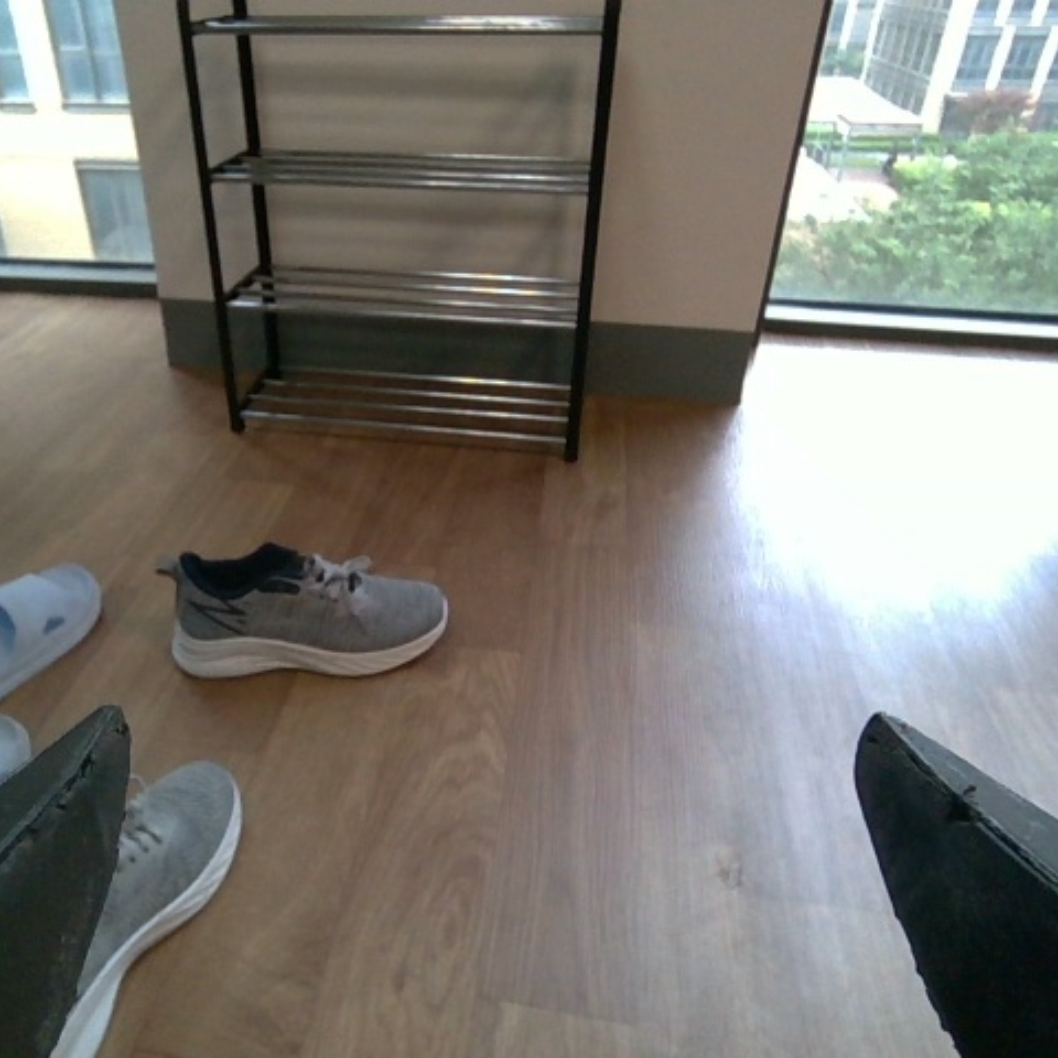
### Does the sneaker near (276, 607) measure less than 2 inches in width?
no

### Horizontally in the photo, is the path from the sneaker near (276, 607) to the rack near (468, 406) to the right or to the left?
right

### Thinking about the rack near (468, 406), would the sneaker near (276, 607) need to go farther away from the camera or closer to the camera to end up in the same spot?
farther

